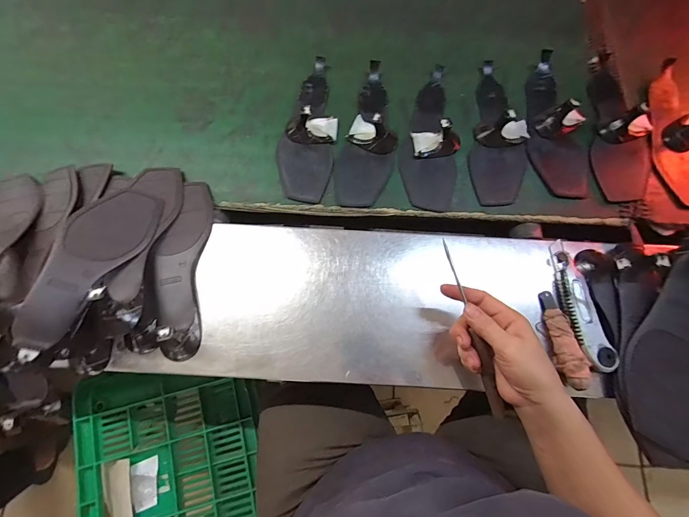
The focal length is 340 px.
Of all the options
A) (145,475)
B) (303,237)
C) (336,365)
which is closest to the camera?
(336,365)

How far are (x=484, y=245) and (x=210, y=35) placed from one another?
577mm

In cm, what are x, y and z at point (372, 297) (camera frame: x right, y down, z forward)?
(3.6, 5.0, 44.0)

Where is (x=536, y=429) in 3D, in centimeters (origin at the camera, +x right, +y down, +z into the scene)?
(19.0, 17.0, 33.9)

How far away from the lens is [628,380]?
40.0cm

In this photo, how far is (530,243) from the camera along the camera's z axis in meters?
0.463

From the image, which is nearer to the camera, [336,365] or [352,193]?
[336,365]

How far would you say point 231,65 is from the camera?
57.1 cm

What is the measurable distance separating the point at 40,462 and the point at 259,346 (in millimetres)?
1175

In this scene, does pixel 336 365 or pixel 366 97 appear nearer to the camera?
pixel 336 365

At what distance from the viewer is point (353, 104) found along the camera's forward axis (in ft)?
1.779

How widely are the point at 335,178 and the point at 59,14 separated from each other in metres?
0.583

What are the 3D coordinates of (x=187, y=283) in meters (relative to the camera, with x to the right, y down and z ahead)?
(-0.200, 0.032, 0.436)

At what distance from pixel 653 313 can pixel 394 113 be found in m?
0.438

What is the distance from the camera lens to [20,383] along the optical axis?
41.4 centimetres

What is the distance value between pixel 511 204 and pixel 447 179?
9.9 centimetres

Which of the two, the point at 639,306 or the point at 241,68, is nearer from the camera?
the point at 639,306

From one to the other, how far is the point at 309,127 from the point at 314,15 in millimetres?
238

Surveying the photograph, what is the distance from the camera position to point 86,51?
0.580 meters

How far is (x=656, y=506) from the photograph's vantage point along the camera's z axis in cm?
121.7

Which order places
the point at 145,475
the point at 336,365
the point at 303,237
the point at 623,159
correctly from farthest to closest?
the point at 145,475 → the point at 623,159 → the point at 303,237 → the point at 336,365

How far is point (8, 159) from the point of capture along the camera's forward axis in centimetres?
52.0

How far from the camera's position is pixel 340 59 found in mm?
569
